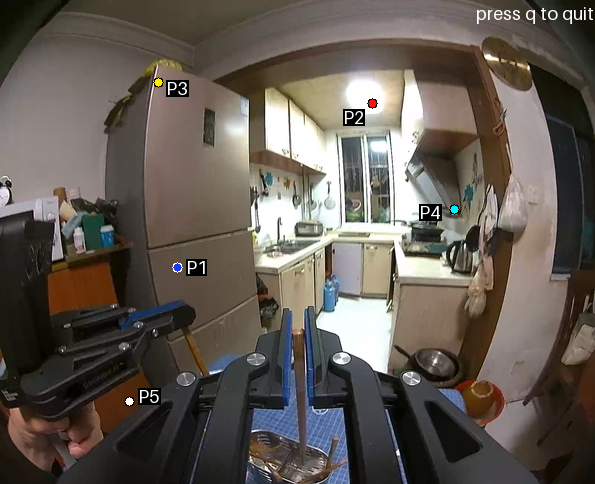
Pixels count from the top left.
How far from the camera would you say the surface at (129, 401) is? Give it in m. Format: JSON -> {"value_m": 0.69}
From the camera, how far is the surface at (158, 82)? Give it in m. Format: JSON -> {"value_m": 0.54}
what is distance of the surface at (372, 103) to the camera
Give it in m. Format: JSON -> {"value_m": 2.03}
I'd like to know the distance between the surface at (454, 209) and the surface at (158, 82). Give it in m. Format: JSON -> {"value_m": 2.06}
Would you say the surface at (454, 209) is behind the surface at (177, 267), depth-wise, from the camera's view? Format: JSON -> {"value": true}
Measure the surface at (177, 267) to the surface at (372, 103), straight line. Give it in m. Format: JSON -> {"value_m": 2.46}
